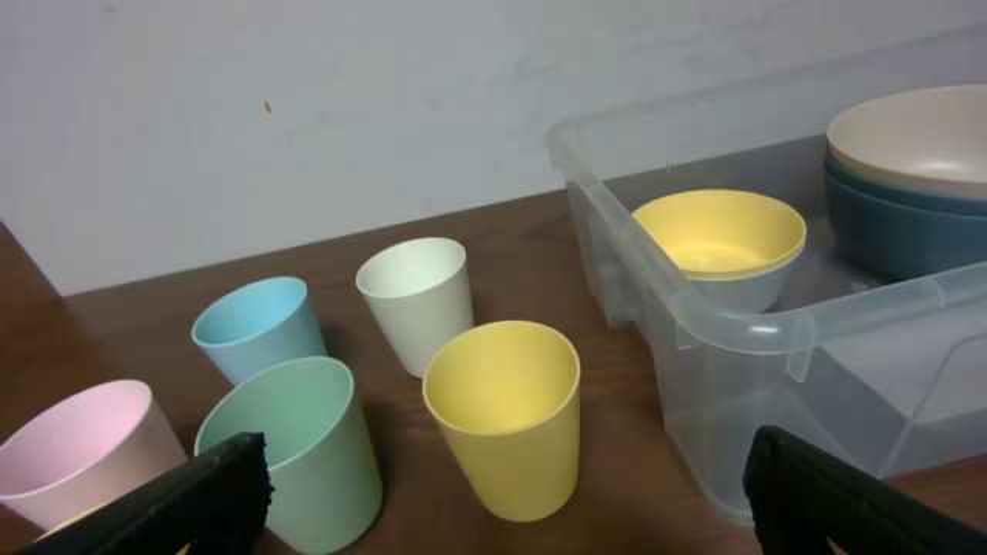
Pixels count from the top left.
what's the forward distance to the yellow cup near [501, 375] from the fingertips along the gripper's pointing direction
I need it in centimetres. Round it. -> 16 cm
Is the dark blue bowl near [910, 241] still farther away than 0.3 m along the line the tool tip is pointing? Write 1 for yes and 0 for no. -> 0
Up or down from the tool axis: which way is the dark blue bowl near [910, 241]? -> Down
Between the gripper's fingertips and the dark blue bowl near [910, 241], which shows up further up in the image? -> The dark blue bowl near [910, 241]
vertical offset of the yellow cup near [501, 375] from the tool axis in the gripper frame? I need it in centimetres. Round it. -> Down 10 cm
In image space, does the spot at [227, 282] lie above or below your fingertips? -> Above
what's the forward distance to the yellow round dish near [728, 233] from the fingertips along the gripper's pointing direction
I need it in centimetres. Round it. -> 29 cm
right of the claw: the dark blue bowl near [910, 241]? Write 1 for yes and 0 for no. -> 1
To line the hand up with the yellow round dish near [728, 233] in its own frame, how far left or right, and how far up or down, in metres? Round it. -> Right 0.18 m, down 0.06 m
